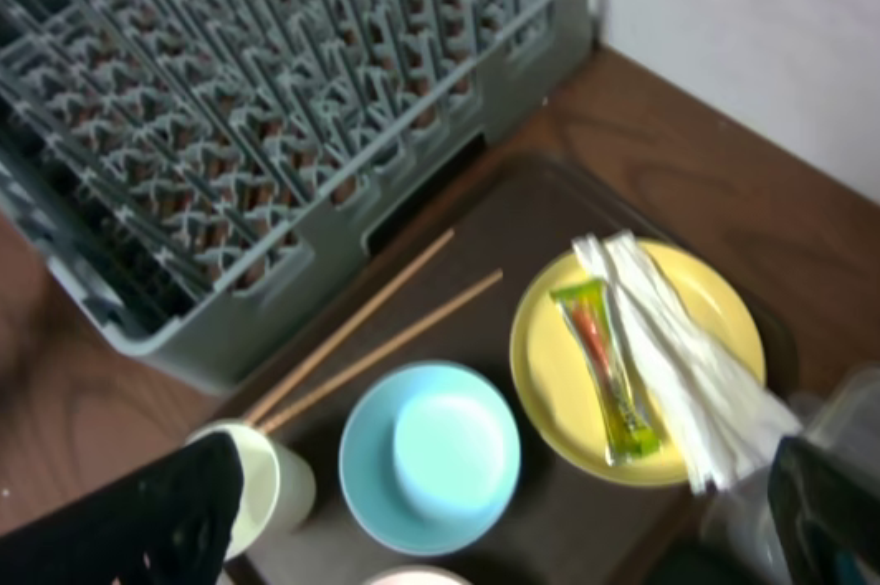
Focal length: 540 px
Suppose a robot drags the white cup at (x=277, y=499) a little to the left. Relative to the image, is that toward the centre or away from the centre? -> away from the centre
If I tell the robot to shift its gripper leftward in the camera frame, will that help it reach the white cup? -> yes
